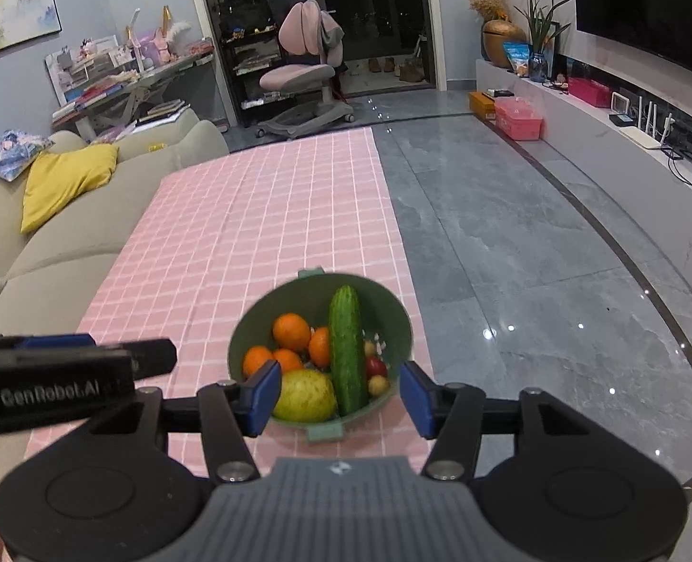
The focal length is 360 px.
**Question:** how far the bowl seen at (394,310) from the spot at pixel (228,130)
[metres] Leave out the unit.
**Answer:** 2.7

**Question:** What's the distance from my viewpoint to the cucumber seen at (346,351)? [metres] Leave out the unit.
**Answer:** 0.4

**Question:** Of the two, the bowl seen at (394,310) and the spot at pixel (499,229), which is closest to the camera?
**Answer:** bowl seen at (394,310)

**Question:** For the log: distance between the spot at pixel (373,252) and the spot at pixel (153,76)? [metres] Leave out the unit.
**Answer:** 1.6

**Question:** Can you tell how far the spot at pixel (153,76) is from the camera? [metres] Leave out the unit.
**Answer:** 1.3

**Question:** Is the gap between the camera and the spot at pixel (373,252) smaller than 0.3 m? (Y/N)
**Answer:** N

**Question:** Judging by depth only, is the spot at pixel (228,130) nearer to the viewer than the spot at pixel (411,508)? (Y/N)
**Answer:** N

